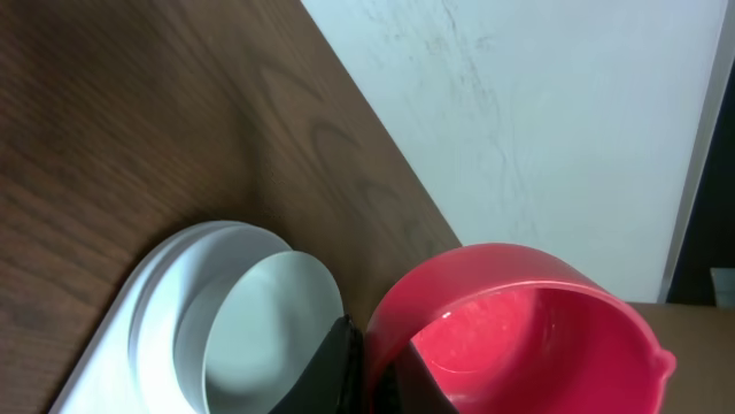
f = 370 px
If you stretched a string from the point at (x=348, y=77) straight to the point at (x=486, y=342), how long would it be?
Answer: 0.407 metres
Let me know whether the point at (x=323, y=102) is farther from the camera than 0.69 metres.
Answer: no
Distance of the point at (x=438, y=365) from the lens?
Answer: Roughly 0.111 metres.
How far into the scene is the point at (x=263, y=328), counting from the camera?
Answer: Its depth is about 0.271 metres.
Determine the distance from the point at (x=554, y=385) to the point at (x=438, y=365).
Answer: Roughly 0.032 metres in a straight line.
How much farther away does the point at (x=600, y=129) sit than the point at (x=554, y=385)?
Answer: Estimated 0.341 metres.
The point at (x=348, y=77) or the point at (x=486, y=342), which one's closer?
Answer: The closer one is the point at (x=486, y=342).
How much is the distance from the point at (x=263, y=328) to the point at (x=323, y=102)?
Answer: The distance is about 0.249 metres.
